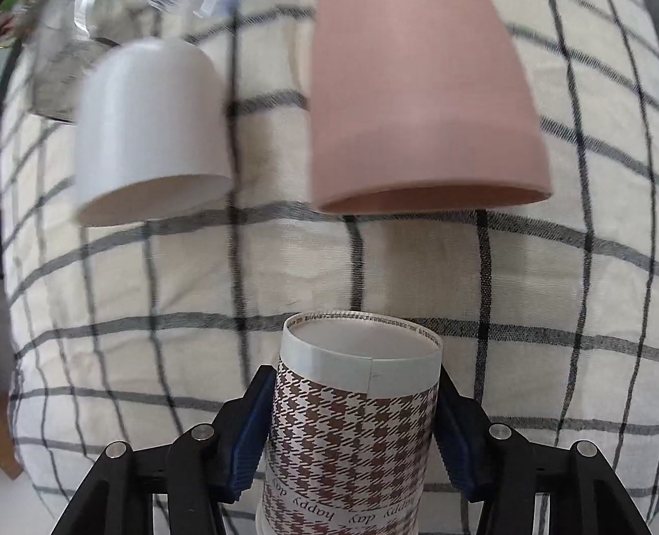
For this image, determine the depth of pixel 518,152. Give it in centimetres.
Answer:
Estimated at 5.5 centimetres.
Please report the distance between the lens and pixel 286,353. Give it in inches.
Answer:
Looks like 3.4 inches.
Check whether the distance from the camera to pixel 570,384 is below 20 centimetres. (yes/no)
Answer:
Yes.
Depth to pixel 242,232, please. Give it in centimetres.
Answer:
Around 13.8 centimetres.
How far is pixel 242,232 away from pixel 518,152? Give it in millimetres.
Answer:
Best guess: 115 millimetres.
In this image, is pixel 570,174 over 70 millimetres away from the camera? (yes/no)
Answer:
Yes.
